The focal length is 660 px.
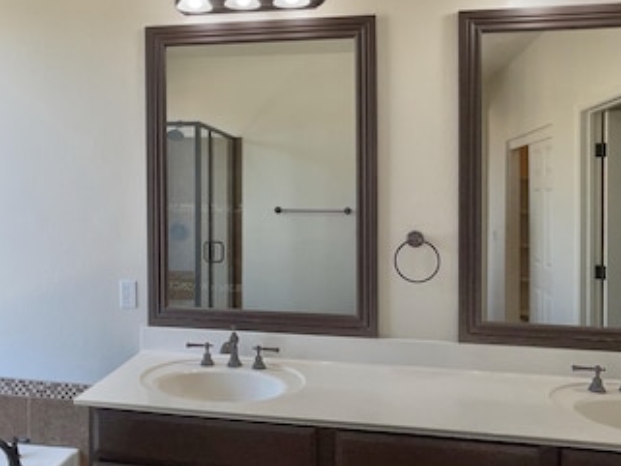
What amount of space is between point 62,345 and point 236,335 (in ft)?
2.52

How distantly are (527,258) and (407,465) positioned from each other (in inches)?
36.3

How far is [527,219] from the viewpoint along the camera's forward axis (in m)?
2.37

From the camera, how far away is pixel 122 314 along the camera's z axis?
2586 mm

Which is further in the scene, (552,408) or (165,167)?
(165,167)

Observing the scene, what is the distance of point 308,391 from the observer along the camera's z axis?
6.88 ft

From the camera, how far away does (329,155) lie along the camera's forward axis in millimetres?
2470

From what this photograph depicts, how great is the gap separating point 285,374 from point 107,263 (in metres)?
0.88

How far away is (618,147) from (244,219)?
1.31 metres

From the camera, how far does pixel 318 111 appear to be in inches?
97.9

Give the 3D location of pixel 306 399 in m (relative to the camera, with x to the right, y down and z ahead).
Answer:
(-0.01, 0.52, 2.02)

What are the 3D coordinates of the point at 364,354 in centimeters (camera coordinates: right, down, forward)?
(20, 45, 241)

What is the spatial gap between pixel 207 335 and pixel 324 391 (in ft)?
2.04

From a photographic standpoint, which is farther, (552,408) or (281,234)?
(281,234)

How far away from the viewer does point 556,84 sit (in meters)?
2.38

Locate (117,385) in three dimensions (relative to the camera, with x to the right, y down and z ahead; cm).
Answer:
(-64, 51, 210)

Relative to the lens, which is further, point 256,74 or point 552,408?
point 256,74

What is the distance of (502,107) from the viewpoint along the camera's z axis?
2395 mm

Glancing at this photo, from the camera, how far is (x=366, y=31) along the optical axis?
8.04ft

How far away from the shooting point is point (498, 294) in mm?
2375

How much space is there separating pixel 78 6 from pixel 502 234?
1.85 meters
